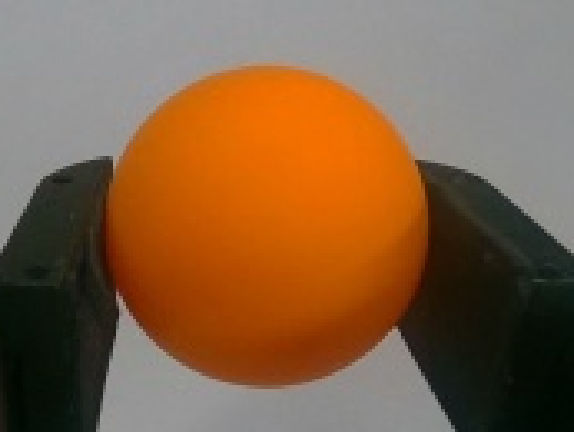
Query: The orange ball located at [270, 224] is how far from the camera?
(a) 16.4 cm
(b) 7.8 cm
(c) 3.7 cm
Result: (b)
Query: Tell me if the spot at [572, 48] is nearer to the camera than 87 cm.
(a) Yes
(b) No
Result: (a)
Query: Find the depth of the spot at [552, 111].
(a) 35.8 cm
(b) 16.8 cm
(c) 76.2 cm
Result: (a)
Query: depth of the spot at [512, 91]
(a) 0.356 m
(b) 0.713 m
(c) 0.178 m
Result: (a)
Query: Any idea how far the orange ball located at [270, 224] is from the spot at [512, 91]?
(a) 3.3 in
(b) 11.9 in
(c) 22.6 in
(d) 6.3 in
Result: (b)
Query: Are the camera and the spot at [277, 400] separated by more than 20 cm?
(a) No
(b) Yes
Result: (b)
